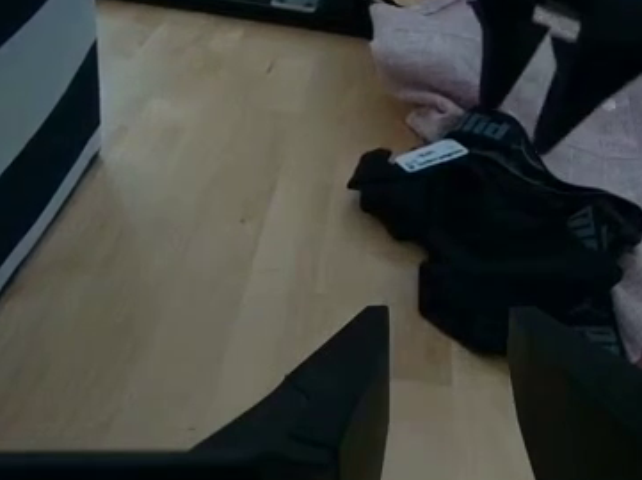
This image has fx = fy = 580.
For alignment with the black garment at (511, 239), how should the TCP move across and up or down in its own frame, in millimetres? 61 millimetres to the right, then 74 millimetres down
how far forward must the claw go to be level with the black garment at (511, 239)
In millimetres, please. 252 millimetres
